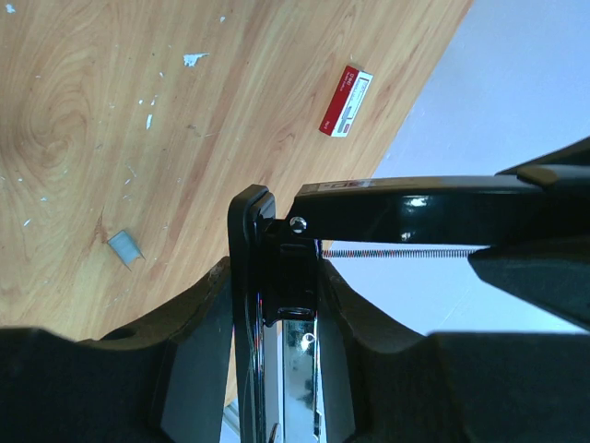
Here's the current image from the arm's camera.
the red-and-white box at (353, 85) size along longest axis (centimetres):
6.7
